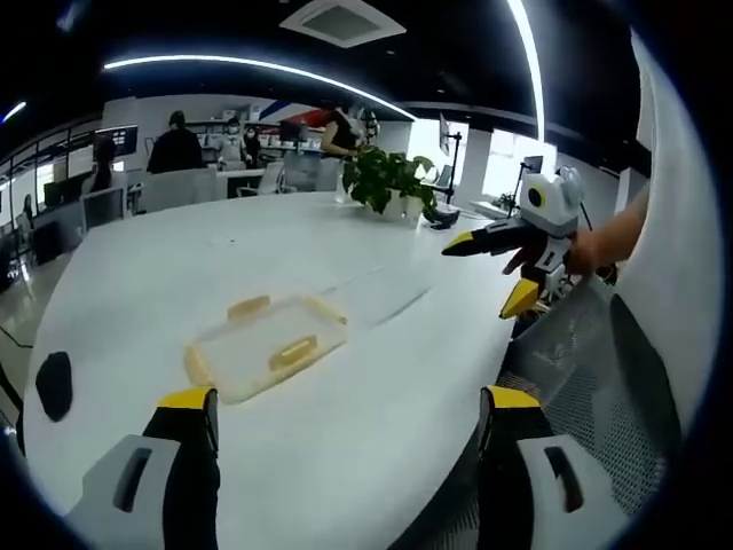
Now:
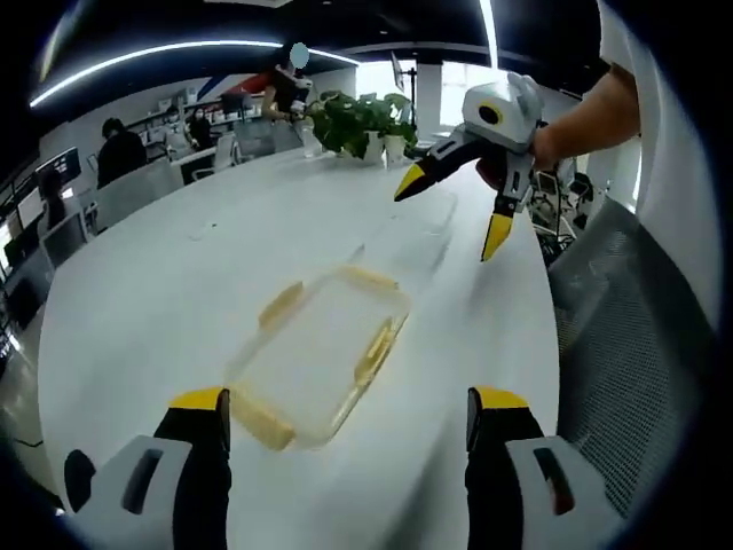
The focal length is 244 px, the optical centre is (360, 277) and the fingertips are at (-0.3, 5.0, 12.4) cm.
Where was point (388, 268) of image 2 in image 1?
[348, 308]
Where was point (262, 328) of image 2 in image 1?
[229, 320]
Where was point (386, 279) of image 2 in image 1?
[337, 314]
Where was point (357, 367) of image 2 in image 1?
[271, 359]
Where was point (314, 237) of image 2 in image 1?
[303, 270]
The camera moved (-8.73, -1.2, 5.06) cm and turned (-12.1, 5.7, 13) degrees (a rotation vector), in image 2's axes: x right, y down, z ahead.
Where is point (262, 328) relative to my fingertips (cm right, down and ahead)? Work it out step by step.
Same point in image 1: (229, 320)
Lens distortion: too large to triangulate
Depth ≈ 19.9 cm
Right of the camera ≈ -8.6 cm
Down from the camera ≈ 4.5 cm
From the fingertips = (right, down, depth) − fingertips = (-8.6, 4.5, 19.9) − (-0.3, 5.0, 12.4) = (-8.3, -0.5, 7.5) cm
Would closing now pinch that exact spot? no
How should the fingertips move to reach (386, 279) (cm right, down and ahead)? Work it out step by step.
Same point in image 1: (337, 314)
Lens distortion: small
Without the rotation = (337, 314) rotated by (12.1, -5.7, -13) degrees = (316, 270)
Shift in x = 316 − 386 = -70 px
Pixels from centre = 316 − 360 = -44 px
Depth = (focal length × move right − pixels from centre × move ahead) / shift = (244 × (-8.73) − (-44) × 5.06) / (-70) = (-2130.12 − (-222.64)) / (-70) = -1907.48 / (-70) = 27.2 cm
Right of the camera = (x − centre x) × depth / focal length = (386 − 360) × 27.2 / 244 = 2.9 cm
Down from the camera = (y − centre y) × depth / focal length = (279 − 277) × 27.2 / 244 = 0.2 cm
From the fingertips = (right, down, depth) − fingertips = (2.9, 0.2, 27.2) − (-0.3, 5.0, 12.4) = (3.2, -4.8, 14.8) cm
Would closing now pinch that exact spot? no
